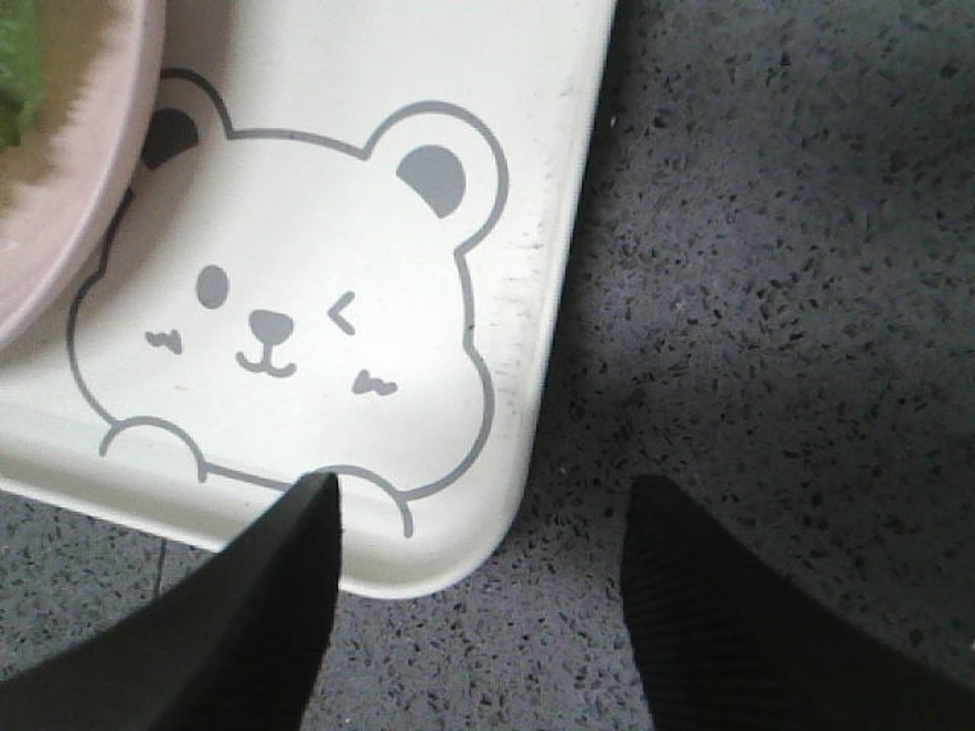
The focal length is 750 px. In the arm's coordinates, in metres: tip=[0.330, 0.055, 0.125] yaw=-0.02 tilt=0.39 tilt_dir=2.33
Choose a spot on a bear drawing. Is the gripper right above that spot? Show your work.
Bear drawing: pixel (291, 326)
Where the gripper would land: (547, 456)
Gap right in the picture ~ -0.063 m
Gap up in the picture ~ 0.027 m
Picture right, in the arm's axes = (cos(yaw), sin(yaw)) = (cos(-0.02), sin(-0.02)) = (1.000, -0.020)
Picture up, in the arm's axes = (-sin(yaw), cos(yaw)) = (0.020, 1.000)
Move = gap right * picture right + gap up * picture up = -0.063 * (1.000, -0.020) + 0.027 * (0.020, 1.000) = (-0.062, 0.028) m
New position = tip + move = (0.330, 0.055) + (-0.062, 0.028) = (0.268, 0.083) m
Length of the move = sqrt((-0.062)**2 + 0.028**2) = 0.068 m
Lined up (within 0.02 m)? 0.068 >= 0.02, so no
